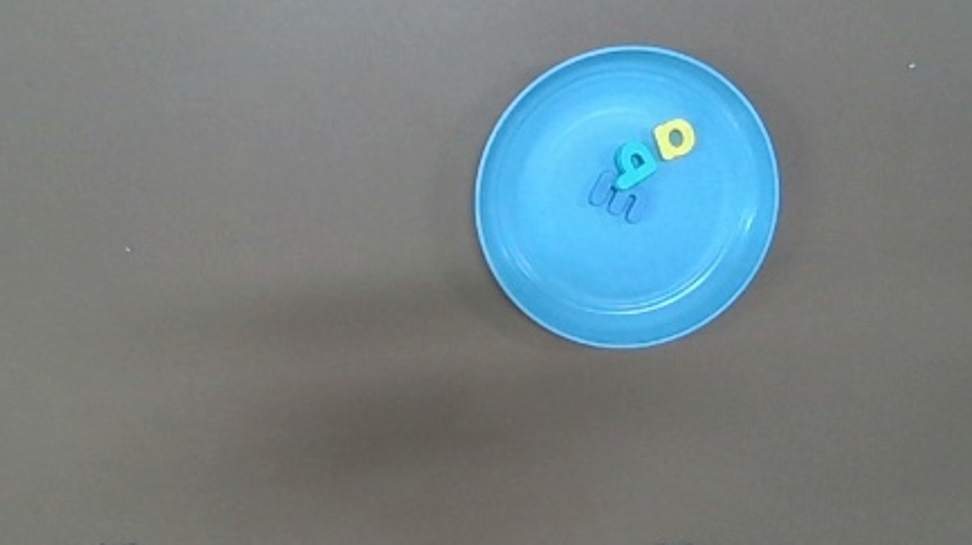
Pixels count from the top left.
Set the gripper width for the blue plate at [611, 270]: how wide is it in inches? 7.7
